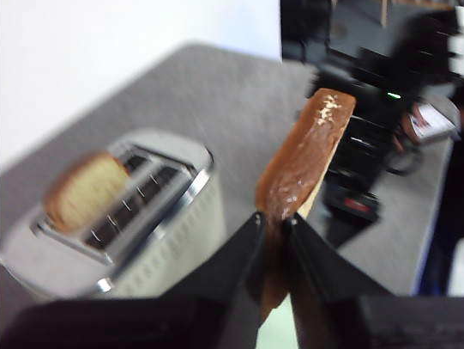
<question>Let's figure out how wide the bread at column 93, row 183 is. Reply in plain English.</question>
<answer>6.3 centimetres, roughly.</answer>
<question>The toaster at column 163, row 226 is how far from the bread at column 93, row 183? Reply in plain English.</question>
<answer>It's about 10.5 centimetres.</answer>
